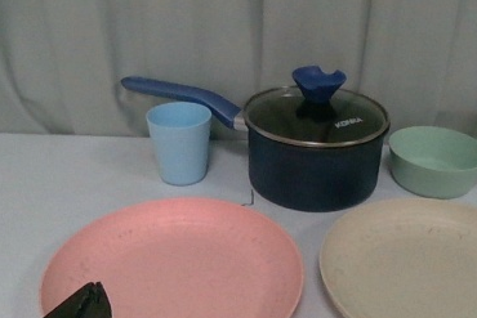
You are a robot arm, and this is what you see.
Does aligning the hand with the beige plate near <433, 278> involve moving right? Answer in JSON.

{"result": true}

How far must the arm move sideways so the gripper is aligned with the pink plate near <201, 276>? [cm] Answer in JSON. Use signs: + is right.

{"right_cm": -6.3}

